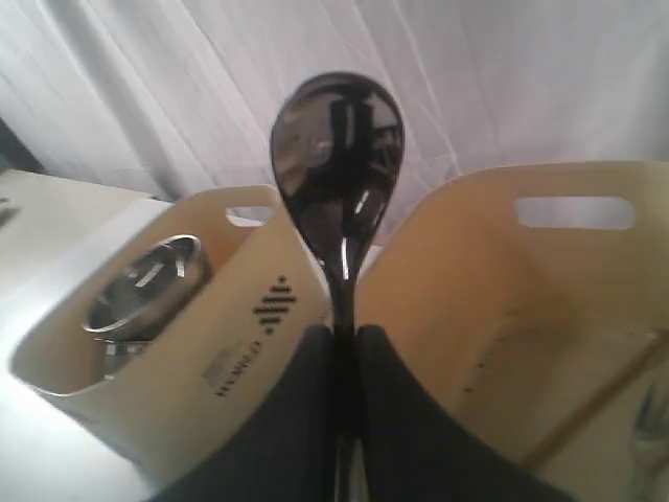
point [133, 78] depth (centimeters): 82.6
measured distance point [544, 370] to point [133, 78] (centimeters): 73.1
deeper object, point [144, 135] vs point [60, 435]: point [144, 135]
